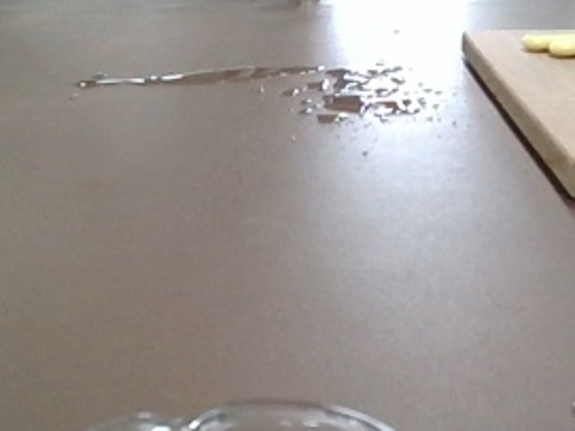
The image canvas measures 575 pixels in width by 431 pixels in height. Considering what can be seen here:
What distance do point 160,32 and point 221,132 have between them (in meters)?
0.366

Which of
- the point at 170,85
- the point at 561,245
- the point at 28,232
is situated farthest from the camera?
the point at 170,85

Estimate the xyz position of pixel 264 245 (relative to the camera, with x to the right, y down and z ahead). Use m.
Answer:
(-0.009, 0.012, 0.331)

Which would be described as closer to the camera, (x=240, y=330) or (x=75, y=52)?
(x=240, y=330)

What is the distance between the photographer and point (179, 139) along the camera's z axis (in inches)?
18.68

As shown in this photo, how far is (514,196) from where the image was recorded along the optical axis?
0.366 metres

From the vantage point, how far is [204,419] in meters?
0.218

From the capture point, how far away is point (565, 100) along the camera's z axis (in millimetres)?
441

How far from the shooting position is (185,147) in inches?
17.96

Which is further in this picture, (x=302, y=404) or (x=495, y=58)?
(x=495, y=58)

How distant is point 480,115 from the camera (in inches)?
19.17

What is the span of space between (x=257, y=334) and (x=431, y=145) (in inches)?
8.19

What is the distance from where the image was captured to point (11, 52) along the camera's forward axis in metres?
0.747

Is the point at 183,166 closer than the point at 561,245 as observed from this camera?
No

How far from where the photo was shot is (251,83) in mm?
591

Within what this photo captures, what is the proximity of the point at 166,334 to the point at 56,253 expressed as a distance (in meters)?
0.086

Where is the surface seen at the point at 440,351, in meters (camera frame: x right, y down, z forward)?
(0.047, 0.042, 0.250)

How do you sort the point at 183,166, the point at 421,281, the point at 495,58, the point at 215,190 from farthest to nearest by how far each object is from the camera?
the point at 495,58
the point at 183,166
the point at 215,190
the point at 421,281

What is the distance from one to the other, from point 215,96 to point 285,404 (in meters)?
0.363

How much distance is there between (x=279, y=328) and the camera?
0.268m

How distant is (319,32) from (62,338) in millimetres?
555

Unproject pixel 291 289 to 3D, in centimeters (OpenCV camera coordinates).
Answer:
(0.2, 2.7, 29.3)

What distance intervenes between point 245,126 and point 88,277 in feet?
0.661
